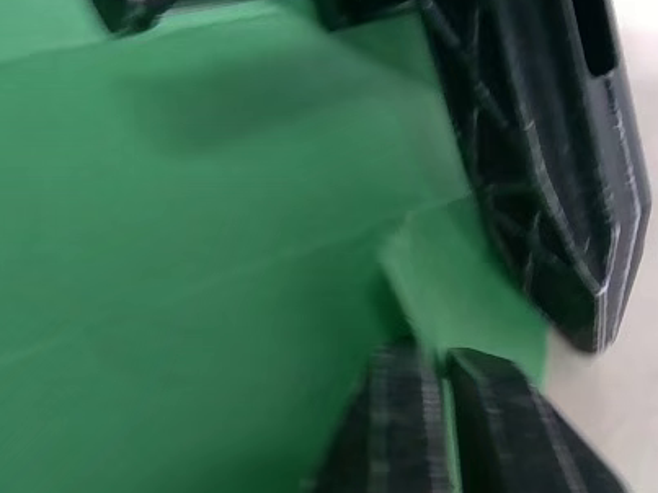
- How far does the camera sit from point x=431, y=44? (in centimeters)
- 11.7 cm, roughly.
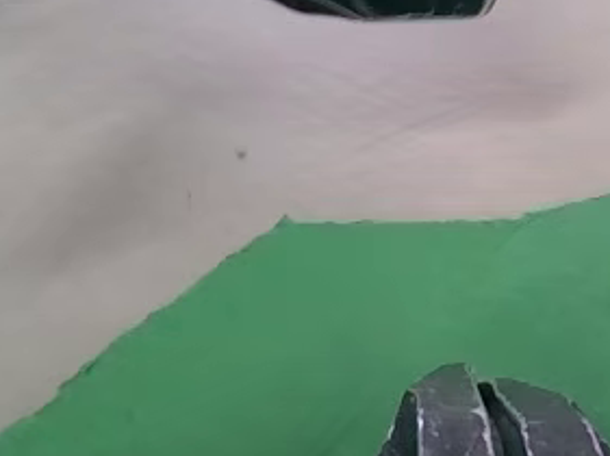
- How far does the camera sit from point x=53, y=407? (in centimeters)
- 13.2 cm, roughly.
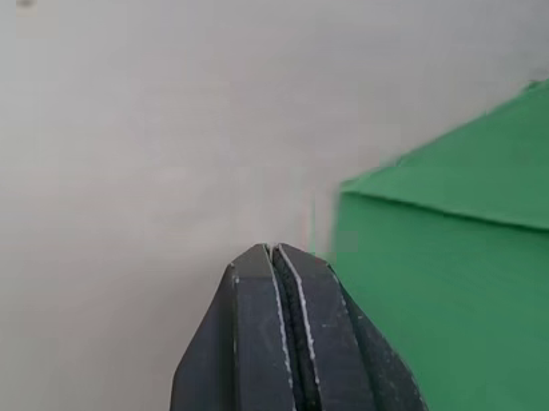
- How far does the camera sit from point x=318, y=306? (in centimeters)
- 6.9 cm, roughly.
